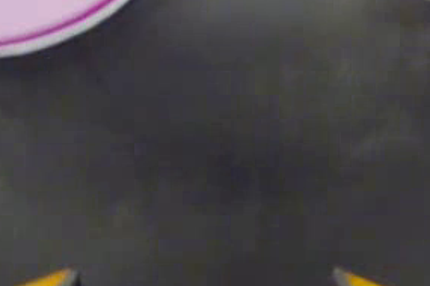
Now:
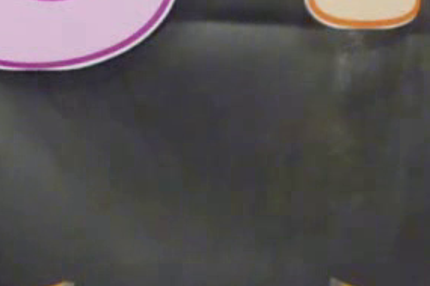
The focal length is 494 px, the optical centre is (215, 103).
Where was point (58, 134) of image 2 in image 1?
[2, 145]
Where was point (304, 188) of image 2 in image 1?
[353, 218]
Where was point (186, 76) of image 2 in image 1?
[191, 53]
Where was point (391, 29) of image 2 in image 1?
out of view
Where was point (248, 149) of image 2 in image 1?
[279, 168]
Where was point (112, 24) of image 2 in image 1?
out of view
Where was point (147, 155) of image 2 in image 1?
[130, 176]
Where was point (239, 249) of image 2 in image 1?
out of view
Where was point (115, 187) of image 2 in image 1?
[88, 217]
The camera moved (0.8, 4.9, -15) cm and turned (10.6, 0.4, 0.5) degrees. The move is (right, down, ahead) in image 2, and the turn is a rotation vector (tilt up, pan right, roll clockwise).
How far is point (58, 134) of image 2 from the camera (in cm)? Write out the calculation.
Match in image 1: (2, 145)
Lens distortion: too large to triangulate
Depth: about 41.5 cm
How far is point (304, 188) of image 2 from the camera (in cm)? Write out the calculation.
Match in image 1: (353, 218)
Lens distortion: too large to triangulate
Depth: about 42.7 cm
